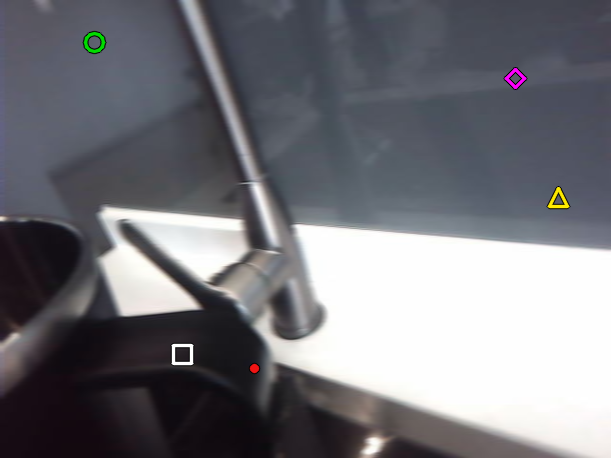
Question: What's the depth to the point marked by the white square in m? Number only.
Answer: 0.076

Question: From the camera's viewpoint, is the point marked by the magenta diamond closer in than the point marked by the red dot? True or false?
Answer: False

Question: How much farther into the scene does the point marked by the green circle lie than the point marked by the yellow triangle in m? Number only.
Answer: 0.139

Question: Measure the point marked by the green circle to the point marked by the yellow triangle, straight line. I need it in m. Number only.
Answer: 0.437

